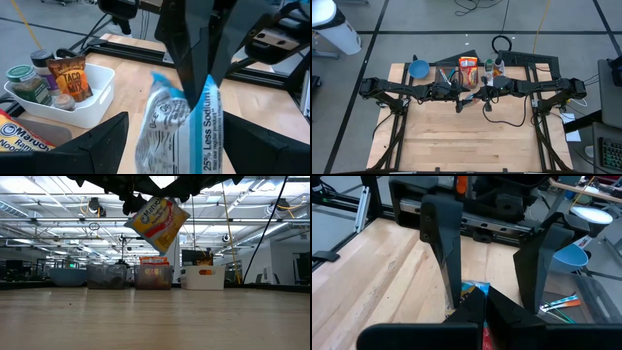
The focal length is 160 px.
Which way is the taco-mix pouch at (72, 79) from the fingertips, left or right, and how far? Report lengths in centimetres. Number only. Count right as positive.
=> -20.1
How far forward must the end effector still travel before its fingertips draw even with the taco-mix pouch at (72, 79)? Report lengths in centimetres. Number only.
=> 24.3
